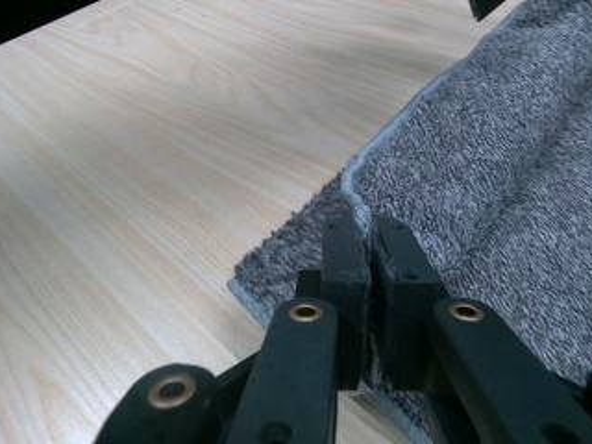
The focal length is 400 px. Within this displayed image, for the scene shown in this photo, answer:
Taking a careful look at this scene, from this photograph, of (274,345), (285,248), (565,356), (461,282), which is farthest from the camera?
(285,248)

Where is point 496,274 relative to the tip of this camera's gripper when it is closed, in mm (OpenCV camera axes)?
(63, 15, 45)

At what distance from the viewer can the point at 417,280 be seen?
75 millimetres

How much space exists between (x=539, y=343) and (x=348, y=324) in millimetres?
89

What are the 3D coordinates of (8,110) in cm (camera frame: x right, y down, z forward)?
(-20.3, -8.0, 30.0)

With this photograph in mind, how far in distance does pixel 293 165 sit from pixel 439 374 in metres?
0.167

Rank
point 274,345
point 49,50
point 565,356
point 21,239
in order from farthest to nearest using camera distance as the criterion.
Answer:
1. point 49,50
2. point 21,239
3. point 565,356
4. point 274,345

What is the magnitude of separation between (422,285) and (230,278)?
0.399 feet

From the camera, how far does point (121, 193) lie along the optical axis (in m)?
0.229

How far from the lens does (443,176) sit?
16.4cm

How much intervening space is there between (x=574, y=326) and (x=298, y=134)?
6.63 inches

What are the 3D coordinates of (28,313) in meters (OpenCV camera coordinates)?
(-0.119, 0.041, 0.188)

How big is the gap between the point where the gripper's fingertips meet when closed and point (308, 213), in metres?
0.078

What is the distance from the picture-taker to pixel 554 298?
5.64 inches

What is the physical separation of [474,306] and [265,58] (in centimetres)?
27.1

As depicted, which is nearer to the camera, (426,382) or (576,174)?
(426,382)

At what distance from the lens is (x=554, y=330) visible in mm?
132

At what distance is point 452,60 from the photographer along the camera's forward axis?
0.265m

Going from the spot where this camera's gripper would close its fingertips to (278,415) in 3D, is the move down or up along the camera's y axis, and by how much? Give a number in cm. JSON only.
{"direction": "down", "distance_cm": 1.7}

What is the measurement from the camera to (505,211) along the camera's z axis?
0.173 meters

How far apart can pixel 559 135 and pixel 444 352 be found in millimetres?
191

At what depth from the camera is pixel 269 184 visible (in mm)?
217

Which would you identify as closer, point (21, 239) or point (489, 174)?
point (489, 174)

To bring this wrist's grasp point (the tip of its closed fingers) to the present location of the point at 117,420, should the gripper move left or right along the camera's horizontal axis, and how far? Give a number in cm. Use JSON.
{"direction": "left", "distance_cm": 4.0}

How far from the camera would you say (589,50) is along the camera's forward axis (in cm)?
20.7

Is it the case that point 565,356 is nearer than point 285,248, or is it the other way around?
point 565,356

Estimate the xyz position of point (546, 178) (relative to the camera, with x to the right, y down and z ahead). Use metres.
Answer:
(0.121, -0.021, 0.184)
